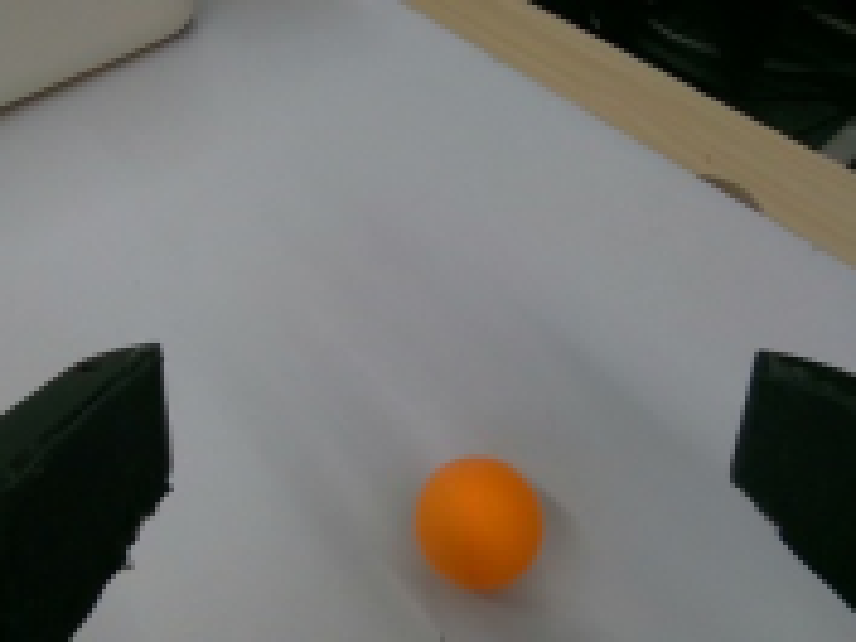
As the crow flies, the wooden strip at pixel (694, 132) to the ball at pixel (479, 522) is 0.30 m.
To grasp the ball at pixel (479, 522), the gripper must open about 0.04 m.
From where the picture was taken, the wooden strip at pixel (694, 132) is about 0.35 m away.
